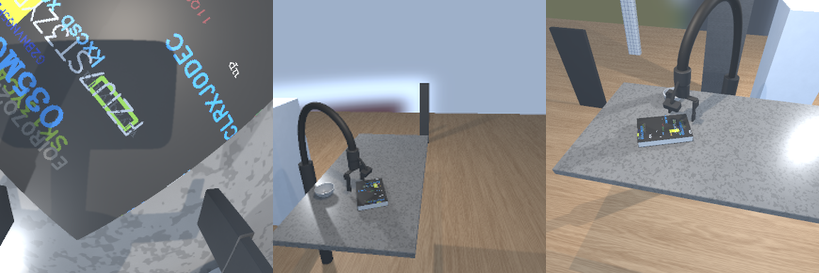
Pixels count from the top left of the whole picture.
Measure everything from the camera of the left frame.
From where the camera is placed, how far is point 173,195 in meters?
0.134

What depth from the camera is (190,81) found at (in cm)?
8.3

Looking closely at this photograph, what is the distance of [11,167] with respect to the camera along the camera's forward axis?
3.36 inches

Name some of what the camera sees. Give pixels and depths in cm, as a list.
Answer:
- book (120, 37): 7.4 cm

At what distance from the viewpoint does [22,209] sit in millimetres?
125

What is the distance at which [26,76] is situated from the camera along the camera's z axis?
7.4cm

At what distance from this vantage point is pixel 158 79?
8.1cm

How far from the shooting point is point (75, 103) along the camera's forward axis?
80mm

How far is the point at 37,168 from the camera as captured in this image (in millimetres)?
87
